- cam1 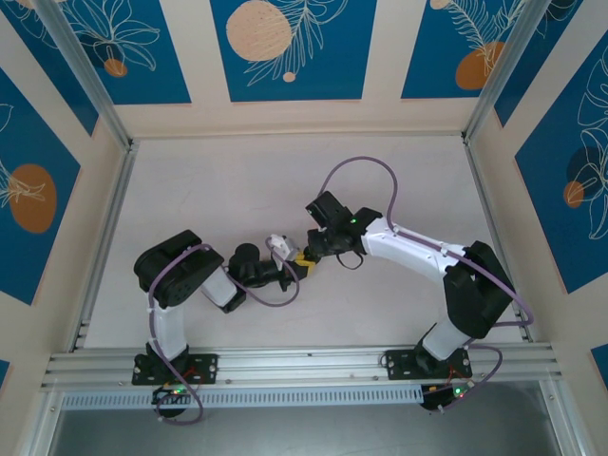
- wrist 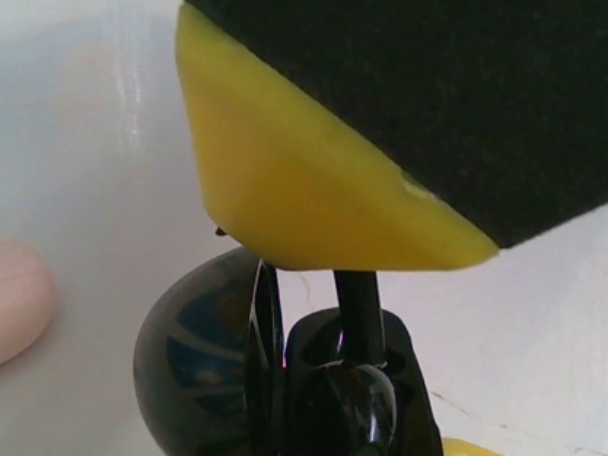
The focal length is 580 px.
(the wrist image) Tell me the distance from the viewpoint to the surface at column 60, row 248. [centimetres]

21.4

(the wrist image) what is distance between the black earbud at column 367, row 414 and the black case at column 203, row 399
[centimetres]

1.9

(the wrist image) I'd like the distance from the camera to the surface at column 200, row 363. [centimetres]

6.5

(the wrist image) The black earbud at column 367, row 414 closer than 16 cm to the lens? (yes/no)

yes

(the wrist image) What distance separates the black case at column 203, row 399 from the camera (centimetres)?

6.3

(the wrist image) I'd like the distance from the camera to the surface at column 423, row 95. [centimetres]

4.6

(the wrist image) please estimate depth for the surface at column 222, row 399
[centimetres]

6.2

